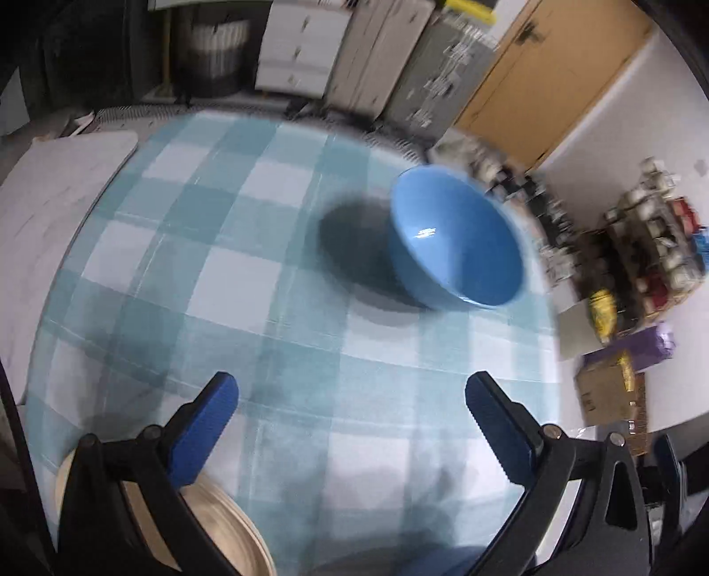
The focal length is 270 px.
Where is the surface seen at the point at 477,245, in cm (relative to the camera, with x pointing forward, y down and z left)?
(30.9, -6.0, -15.6)

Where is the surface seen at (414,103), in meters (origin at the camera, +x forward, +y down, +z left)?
(1.044, -0.915, -0.295)

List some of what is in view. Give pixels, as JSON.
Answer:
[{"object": "white cushion", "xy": [49, 200]}, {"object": "cream plate", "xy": [222, 532]}]

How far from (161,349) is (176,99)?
4.986ft

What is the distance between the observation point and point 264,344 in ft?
0.737

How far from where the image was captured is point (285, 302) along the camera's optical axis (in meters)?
0.246

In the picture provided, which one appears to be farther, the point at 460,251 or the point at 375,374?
the point at 460,251

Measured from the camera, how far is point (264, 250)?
261 mm

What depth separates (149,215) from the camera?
0.232 metres

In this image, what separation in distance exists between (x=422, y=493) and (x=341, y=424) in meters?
0.113

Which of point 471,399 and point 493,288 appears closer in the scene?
point 471,399

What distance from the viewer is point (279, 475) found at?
18.1cm

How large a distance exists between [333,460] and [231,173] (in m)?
0.333

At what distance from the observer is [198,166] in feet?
0.910

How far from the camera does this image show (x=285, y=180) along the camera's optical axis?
30.7 centimetres

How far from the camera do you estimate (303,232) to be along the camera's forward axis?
0.284m

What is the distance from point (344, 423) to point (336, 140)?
38.2cm

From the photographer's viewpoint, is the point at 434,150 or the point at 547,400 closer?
the point at 547,400
